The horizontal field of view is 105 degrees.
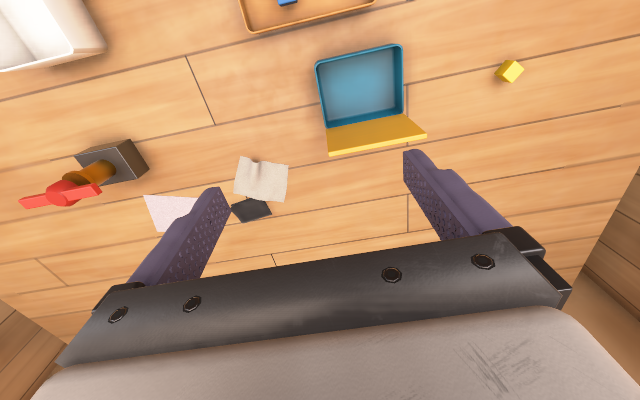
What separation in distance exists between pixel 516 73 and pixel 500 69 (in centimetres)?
2.5

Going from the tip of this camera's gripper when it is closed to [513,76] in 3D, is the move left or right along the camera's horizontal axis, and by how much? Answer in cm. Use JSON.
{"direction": "right", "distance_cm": 33.4}

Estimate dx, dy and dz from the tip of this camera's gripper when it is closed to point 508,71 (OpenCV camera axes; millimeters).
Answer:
(322, -206, 263)

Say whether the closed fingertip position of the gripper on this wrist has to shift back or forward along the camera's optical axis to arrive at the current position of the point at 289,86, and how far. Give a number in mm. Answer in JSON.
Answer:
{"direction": "forward", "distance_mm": 294}

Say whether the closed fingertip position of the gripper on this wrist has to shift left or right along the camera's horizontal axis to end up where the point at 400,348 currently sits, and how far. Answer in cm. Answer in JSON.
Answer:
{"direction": "right", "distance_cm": 2.0}

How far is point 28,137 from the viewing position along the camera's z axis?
48.9 centimetres

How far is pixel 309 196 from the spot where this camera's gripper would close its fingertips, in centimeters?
42.5

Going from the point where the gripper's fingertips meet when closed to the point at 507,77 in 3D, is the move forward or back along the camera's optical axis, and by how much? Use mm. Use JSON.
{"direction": "forward", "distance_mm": 268}

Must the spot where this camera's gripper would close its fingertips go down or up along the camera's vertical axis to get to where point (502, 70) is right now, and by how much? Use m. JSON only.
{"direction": "up", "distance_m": 0.212}

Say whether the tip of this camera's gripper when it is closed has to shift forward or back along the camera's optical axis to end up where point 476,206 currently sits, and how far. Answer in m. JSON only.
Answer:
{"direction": "back", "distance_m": 0.062}

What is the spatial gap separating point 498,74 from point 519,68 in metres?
0.029

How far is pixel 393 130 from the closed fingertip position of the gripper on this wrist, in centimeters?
26.7

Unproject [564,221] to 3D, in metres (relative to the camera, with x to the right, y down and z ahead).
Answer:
(0.625, 0.055, 0.631)

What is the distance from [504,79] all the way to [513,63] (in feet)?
0.087

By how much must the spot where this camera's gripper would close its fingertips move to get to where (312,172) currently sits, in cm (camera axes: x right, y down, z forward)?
(-1.1, -5.0, 39.0)

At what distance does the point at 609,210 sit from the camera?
2.013 feet

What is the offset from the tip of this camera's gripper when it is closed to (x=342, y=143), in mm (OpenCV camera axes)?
(39, -74, 218)

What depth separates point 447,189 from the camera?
0.335 feet

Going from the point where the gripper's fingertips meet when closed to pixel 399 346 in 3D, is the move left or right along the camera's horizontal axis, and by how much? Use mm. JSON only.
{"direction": "right", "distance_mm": 20}

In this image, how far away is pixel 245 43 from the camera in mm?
409
